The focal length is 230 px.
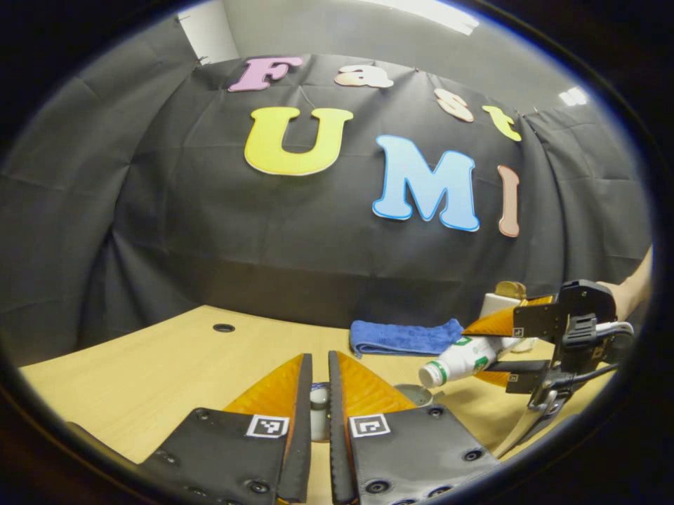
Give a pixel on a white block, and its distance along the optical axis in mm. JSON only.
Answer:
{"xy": [497, 306], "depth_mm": 561}

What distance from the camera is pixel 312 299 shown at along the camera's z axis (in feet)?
2.080

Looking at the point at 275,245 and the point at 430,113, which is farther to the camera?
the point at 430,113

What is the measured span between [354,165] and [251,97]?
534 mm

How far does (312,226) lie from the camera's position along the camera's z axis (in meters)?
0.623

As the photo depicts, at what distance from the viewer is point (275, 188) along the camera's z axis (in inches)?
24.21

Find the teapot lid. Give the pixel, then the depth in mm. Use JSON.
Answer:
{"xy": [319, 401], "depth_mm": 73}

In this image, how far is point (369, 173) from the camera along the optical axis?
643mm

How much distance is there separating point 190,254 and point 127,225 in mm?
298

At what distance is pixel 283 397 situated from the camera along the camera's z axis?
0.070 metres

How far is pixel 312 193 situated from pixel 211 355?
538 mm

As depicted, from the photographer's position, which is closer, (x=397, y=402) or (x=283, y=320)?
(x=397, y=402)

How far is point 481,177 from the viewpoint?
0.672 metres

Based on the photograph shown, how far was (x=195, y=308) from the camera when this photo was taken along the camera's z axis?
0.591 metres

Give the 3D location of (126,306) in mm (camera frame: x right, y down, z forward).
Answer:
(-731, 213, 500)

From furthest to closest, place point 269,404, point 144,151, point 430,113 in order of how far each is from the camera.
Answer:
point 430,113
point 144,151
point 269,404

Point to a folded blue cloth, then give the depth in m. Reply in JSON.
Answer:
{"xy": [403, 338], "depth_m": 0.518}

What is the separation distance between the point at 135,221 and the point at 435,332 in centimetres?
105.0

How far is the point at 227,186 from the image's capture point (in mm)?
596

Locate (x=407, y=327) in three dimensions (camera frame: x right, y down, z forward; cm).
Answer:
(22.0, 25.5, 62.6)
